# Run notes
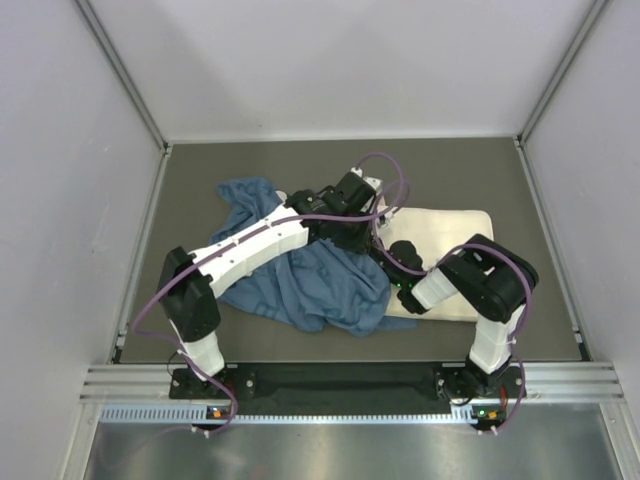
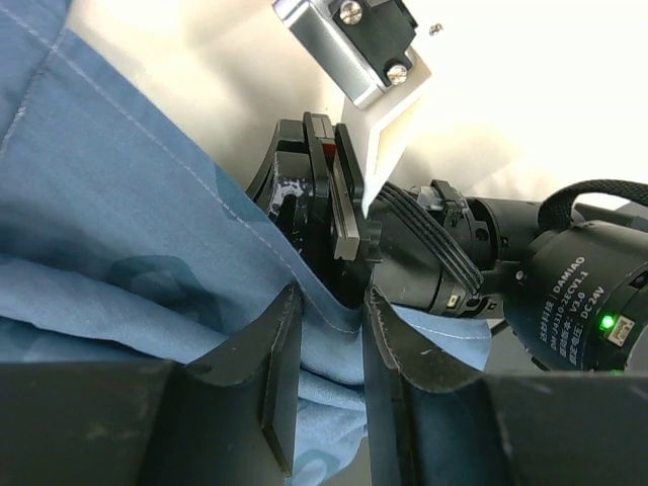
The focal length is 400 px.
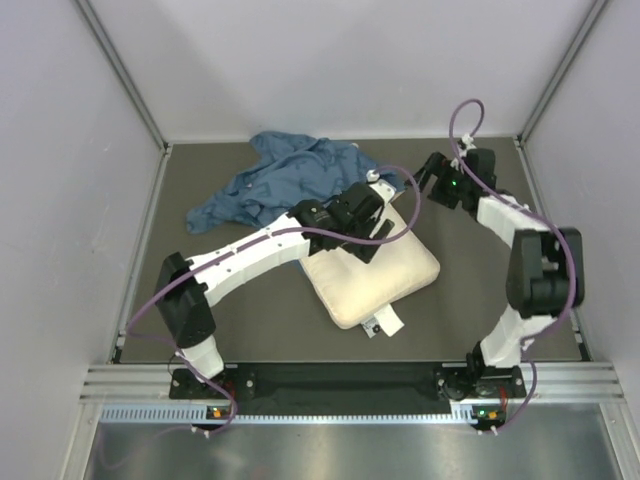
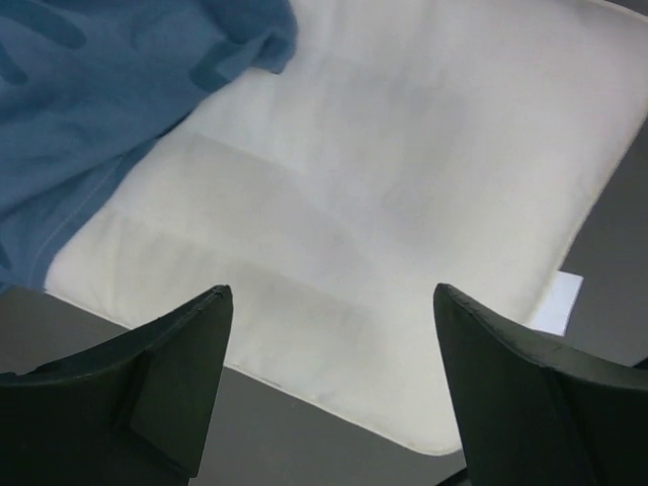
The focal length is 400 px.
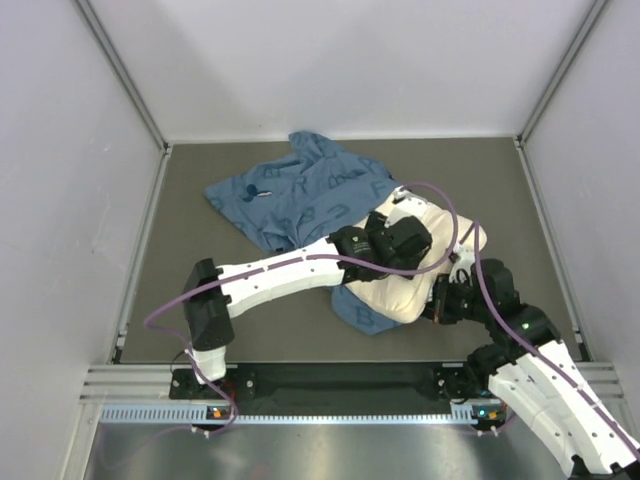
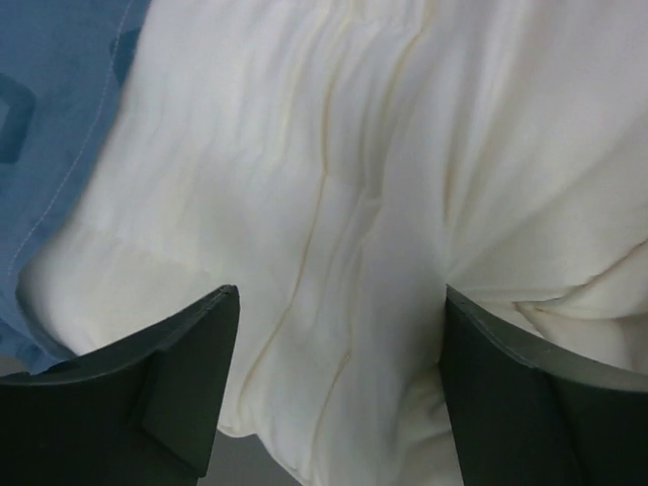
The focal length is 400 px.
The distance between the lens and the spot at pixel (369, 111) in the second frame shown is 12.2 centimetres.
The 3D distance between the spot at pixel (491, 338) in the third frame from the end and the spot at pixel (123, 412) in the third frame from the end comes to 8.1 centimetres.
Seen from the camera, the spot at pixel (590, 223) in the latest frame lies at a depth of 10.6 centimetres.
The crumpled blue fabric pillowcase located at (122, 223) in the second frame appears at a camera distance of 15.3 centimetres.
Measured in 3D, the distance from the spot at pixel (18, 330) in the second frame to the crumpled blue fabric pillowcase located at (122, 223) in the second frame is 5.5 centimetres.
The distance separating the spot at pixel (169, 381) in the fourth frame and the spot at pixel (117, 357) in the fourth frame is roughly 1.8 centimetres.
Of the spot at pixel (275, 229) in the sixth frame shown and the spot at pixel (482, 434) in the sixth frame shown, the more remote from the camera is the spot at pixel (275, 229) in the sixth frame shown.
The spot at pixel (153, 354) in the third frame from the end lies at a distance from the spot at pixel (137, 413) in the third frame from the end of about 1.2 centimetres.
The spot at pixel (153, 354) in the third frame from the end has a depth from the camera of 8.6 centimetres.
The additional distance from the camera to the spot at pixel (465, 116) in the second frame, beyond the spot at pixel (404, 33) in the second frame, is 12.6 centimetres.
